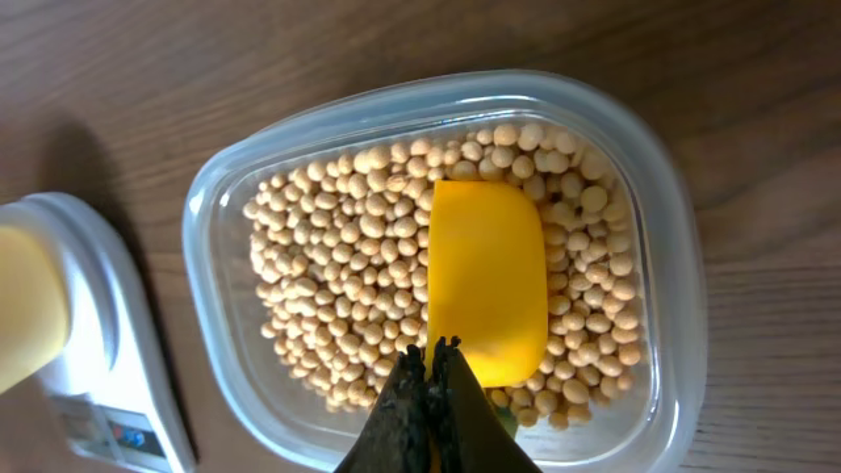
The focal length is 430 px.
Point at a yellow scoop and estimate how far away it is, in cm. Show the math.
Position in the image: (486, 234)
Opposite edges: (485, 385), (491, 183)
Size in pixels = sqrt((491 - 485)^2 + (385 - 183)^2) = 202 px
Physical size: about 5.4 cm
Depth = focal length * physical size / size in pixels = 430 * 5.4 / 202 = 11.5 cm
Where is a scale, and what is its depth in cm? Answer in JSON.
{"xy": [103, 380], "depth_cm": 30.2}
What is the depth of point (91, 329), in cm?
27.7
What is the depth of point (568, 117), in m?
0.10
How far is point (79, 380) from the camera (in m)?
0.30
